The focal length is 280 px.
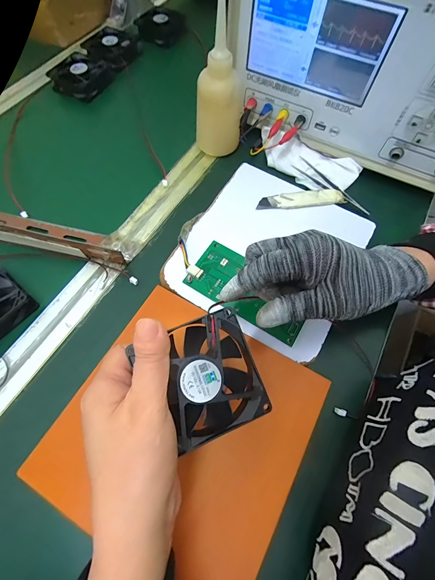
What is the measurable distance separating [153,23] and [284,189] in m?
0.467

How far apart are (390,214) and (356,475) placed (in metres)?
0.363

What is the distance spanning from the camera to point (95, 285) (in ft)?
1.063

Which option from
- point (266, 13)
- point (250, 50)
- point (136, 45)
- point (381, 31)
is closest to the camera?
point (381, 31)

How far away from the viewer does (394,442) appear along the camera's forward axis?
19.9cm

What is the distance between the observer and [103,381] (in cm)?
17.6

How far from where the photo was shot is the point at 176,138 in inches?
20.63

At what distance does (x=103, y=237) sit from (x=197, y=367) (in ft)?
0.774

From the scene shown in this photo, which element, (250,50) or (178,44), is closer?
(250,50)

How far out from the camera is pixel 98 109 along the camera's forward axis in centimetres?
47.7

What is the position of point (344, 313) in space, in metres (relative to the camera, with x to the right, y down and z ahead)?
(0.096, 0.018, 0.210)

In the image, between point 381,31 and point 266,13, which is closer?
point 381,31

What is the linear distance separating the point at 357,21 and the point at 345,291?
11.36 inches

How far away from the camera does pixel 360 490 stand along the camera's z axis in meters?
0.195

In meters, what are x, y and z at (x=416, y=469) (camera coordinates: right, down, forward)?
(0.130, 0.118, 0.181)

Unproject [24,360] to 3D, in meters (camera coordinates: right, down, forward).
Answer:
(-0.201, 0.073, 0.287)

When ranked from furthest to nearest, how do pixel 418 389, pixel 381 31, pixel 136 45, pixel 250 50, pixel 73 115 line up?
pixel 136 45 → pixel 73 115 → pixel 250 50 → pixel 381 31 → pixel 418 389

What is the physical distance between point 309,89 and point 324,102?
26 mm

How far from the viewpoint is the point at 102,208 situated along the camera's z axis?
0.541m

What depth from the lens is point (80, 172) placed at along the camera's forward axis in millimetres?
506

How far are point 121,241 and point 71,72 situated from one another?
1.116 feet

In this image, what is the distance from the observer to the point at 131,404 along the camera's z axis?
6.28 inches

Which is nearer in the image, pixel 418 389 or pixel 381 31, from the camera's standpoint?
pixel 418 389
